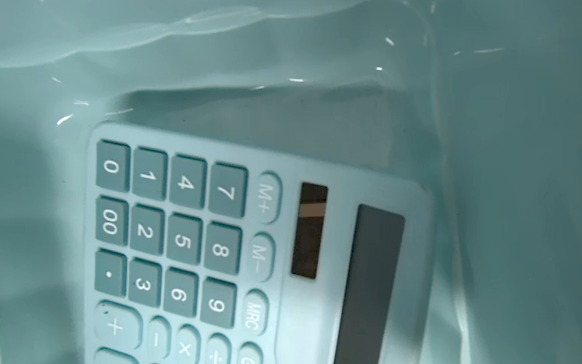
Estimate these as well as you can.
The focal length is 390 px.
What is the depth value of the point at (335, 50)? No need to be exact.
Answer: 18 cm
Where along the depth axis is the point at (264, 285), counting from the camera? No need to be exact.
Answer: 16 cm
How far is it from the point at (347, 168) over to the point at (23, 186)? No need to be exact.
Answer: 14 cm
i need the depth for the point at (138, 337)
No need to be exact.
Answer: 17 cm
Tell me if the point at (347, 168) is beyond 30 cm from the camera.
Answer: no
